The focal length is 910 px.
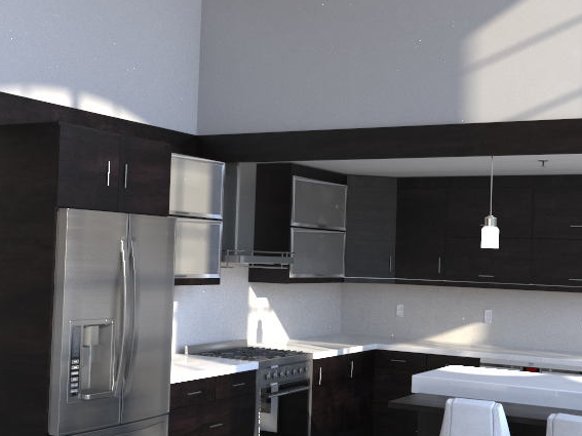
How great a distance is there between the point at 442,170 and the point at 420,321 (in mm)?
1523

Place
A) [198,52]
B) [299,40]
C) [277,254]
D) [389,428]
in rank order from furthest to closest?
[389,428] > [277,254] > [198,52] > [299,40]

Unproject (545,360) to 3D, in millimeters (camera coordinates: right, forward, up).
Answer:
(1888, 6711, -1058)

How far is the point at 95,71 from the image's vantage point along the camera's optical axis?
5503 millimetres

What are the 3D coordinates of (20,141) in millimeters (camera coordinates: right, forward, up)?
(-1343, 4540, 381)

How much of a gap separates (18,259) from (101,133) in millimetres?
748

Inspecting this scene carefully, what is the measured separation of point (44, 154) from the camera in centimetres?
445

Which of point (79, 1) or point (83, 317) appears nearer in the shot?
point (83, 317)

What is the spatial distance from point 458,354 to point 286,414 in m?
1.61

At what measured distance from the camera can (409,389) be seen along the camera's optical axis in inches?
285

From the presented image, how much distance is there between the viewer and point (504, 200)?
7.28 meters

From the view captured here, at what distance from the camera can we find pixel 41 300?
441 centimetres

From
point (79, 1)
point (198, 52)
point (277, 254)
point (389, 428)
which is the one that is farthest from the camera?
point (389, 428)

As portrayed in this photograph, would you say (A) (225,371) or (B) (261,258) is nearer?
(A) (225,371)

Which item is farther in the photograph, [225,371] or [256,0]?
[256,0]

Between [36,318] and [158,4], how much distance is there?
2.50 meters

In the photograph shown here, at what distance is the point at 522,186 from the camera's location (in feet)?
23.6

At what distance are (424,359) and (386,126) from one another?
2.34 m

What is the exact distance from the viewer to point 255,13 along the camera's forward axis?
244 inches

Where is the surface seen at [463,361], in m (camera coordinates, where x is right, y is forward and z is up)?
(1.34, 7.03, -1.12)

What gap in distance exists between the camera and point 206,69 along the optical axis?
20.9ft

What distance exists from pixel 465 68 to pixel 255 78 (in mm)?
1486

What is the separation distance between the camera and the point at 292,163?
270 inches
